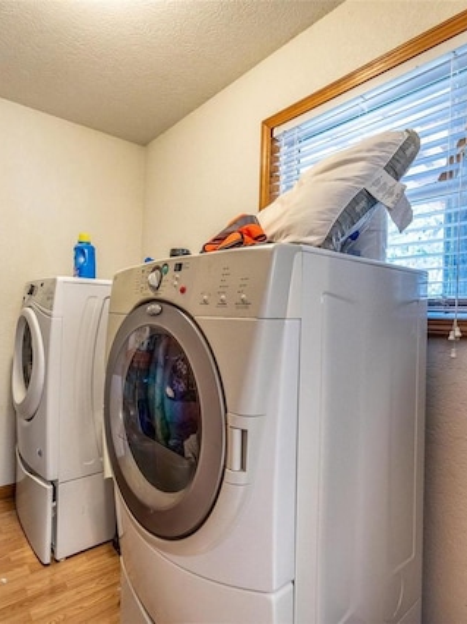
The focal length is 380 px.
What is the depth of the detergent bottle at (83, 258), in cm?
231.2
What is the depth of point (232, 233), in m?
1.126
